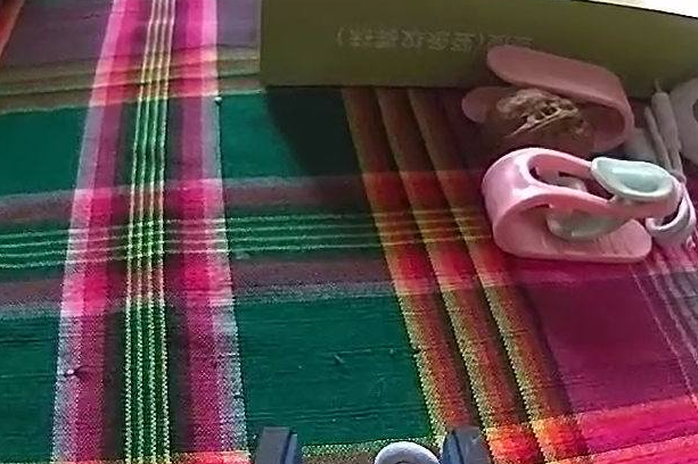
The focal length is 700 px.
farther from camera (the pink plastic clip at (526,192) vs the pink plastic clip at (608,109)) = The pink plastic clip at (608,109).
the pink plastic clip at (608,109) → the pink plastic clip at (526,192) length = 2 in.
